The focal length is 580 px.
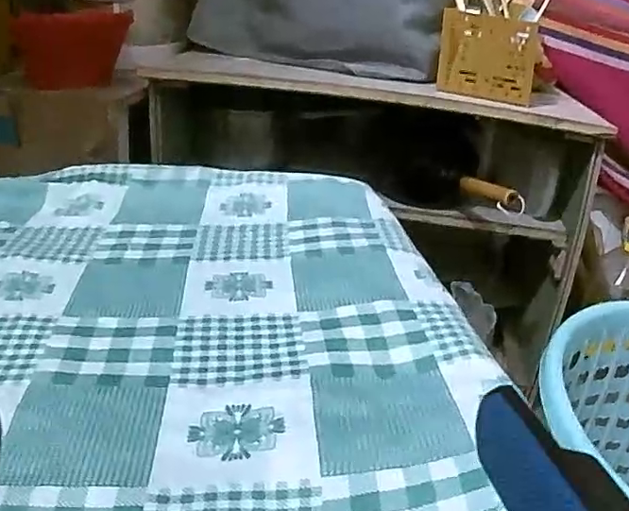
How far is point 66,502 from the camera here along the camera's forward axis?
0.226 metres

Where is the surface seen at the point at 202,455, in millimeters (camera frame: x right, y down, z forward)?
(-52, 98, 267)

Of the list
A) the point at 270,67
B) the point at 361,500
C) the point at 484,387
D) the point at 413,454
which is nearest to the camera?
the point at 361,500

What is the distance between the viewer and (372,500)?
251 mm

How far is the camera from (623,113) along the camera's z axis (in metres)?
1.107

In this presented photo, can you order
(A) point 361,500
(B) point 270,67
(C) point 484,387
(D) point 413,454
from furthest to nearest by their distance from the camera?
1. (B) point 270,67
2. (C) point 484,387
3. (D) point 413,454
4. (A) point 361,500

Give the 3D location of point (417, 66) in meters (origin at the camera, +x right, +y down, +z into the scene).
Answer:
(0.173, -0.301, 0.897)

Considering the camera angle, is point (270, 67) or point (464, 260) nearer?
point (270, 67)

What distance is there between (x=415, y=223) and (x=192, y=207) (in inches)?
27.30

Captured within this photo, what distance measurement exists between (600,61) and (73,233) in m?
1.080

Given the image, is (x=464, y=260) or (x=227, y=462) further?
(x=464, y=260)

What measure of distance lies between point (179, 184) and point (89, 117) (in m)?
0.328

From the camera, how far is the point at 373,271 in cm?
44.5

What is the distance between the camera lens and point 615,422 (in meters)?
0.417

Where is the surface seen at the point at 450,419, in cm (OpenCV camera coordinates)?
(7.4, 8.8, 30.0)

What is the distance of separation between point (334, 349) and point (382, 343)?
0.033m

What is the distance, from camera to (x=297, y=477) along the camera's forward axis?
0.260 meters

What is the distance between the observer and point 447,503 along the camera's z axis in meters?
0.248

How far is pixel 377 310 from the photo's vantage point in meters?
0.398

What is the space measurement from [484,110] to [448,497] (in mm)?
667

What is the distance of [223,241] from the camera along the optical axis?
48.3cm

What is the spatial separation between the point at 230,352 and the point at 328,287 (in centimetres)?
10.4

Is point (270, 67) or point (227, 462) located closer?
point (227, 462)
